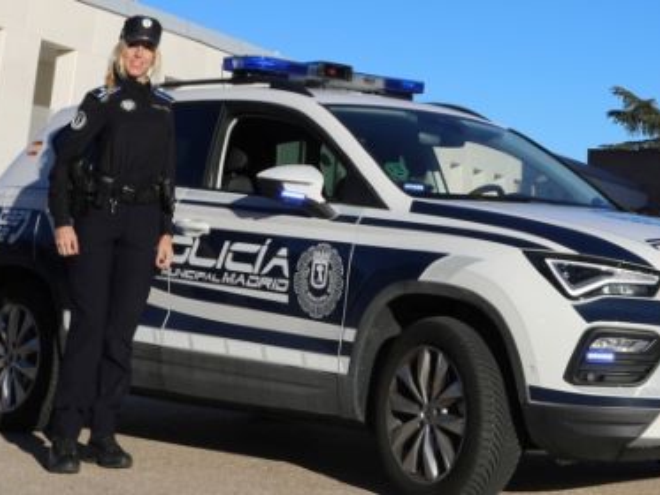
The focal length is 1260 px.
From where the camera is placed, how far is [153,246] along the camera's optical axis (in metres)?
5.22

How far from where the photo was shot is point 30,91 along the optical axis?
27.2 meters

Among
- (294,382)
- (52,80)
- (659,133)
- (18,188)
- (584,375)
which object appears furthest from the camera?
(659,133)

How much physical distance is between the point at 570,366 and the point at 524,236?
0.52m

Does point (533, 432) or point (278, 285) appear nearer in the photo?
point (533, 432)

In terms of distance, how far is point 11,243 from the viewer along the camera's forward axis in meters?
6.30

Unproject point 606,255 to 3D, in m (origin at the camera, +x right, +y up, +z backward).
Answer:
(0.96, -0.03, -4.33)

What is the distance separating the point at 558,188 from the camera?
562 cm

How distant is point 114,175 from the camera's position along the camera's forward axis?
516 cm

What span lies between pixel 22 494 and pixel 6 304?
1.79m

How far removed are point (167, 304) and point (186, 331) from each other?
18 cm

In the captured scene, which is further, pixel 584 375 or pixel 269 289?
pixel 269 289

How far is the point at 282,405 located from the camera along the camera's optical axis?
5103mm

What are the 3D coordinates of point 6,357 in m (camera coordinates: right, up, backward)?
(-1.62, -0.55, -6.39)

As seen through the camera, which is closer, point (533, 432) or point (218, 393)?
point (533, 432)

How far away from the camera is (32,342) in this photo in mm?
6210

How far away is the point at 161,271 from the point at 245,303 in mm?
557

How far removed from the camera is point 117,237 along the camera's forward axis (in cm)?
516

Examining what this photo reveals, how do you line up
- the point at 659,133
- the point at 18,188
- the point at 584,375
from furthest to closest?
1. the point at 659,133
2. the point at 18,188
3. the point at 584,375

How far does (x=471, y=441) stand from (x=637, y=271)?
83 centimetres

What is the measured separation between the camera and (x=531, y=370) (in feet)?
14.1

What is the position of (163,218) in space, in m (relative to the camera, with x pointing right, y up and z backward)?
(-0.69, 0.12, -5.28)

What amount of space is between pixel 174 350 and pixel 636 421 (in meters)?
2.12
